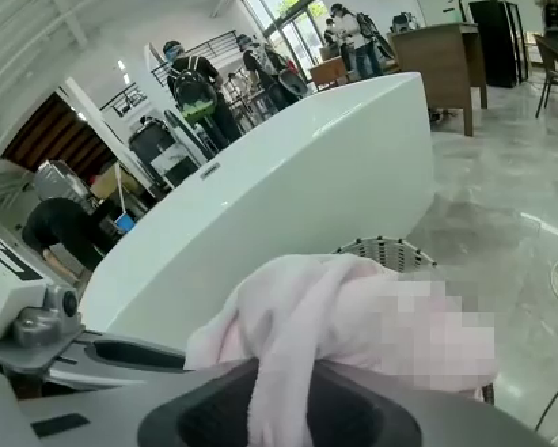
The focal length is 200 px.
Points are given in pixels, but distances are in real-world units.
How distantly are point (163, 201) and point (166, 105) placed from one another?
2.385 metres

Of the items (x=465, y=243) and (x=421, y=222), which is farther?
(x=421, y=222)

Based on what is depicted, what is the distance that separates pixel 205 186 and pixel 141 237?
373 mm

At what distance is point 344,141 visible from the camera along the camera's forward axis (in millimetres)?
449

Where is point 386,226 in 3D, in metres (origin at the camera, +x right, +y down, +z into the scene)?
(0.359, 0.001, 0.642)

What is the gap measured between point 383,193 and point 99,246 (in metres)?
3.468

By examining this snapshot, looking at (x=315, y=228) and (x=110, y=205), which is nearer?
(x=315, y=228)

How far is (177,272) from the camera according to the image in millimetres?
333

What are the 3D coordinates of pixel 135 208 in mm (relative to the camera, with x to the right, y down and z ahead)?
(-2122, -280, 2727)

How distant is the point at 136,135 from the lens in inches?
102.52

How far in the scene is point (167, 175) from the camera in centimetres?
237.2

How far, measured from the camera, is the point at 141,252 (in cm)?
84.3

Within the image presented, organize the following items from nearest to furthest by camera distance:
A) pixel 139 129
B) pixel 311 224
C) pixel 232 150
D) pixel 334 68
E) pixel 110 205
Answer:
1. pixel 311 224
2. pixel 232 150
3. pixel 110 205
4. pixel 139 129
5. pixel 334 68

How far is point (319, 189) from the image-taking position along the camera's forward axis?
0.448m

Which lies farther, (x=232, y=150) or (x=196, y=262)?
(x=232, y=150)

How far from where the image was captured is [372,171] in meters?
0.528

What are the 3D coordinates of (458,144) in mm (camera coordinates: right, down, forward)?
(1123, -548, 1037)

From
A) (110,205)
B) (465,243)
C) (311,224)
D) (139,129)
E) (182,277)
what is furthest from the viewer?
(139,129)

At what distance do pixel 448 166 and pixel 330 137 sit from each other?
0.979 metres

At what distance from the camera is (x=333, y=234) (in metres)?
0.513

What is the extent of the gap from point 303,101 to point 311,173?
92.2 cm

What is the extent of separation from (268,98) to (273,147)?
2.388 metres

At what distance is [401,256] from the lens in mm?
317
